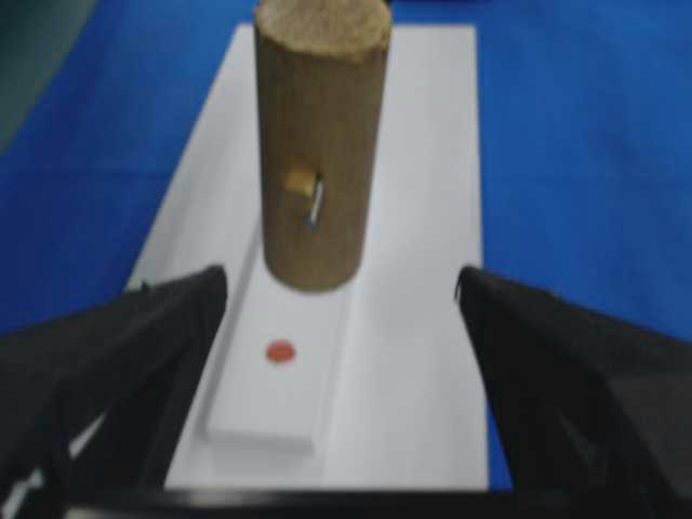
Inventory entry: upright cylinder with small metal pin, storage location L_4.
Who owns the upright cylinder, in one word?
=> Unknown
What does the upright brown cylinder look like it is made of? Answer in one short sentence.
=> It looks like it is made of wood.
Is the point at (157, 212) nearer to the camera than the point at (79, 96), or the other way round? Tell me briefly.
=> The point at (157, 212), I think.
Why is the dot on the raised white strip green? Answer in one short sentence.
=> The dot on the raised white strip is red, not green.
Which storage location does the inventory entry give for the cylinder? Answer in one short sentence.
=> The entry gives its storage location as L_4.
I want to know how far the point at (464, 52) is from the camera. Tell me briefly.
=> 60.5 cm or so.
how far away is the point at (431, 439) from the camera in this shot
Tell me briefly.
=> Approximately 35.5 cm.
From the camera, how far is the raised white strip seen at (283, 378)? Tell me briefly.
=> Somewhere near 36.6 cm.
